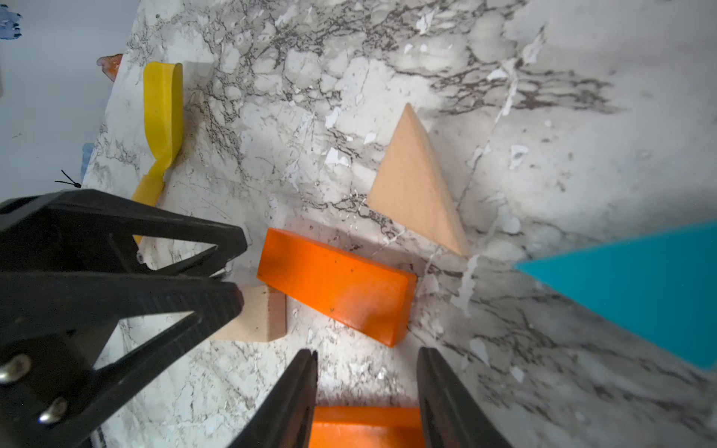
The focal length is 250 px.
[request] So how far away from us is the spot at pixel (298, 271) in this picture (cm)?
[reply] 12.5 centimeters.
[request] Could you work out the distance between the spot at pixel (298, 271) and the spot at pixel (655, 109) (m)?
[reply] 0.145 meters.
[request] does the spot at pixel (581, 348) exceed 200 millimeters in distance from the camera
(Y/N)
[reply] N.
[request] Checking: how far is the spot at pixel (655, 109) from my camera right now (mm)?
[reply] 81 millimeters.
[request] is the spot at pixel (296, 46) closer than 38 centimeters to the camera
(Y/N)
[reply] Y.
